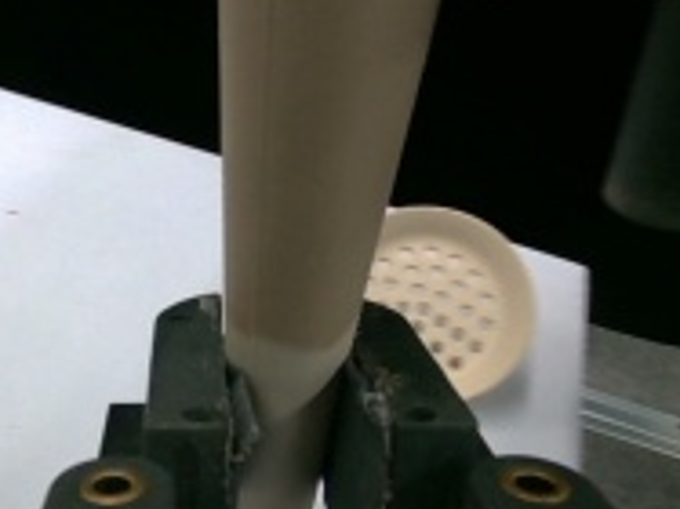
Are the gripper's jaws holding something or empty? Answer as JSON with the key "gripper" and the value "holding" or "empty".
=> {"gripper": "holding"}
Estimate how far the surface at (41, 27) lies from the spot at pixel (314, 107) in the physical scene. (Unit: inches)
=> 52.6 inches
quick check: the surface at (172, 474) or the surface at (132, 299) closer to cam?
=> the surface at (172, 474)
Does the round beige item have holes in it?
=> Yes, it does.
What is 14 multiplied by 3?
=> It is 42.
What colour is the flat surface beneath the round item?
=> The flat surface is white.
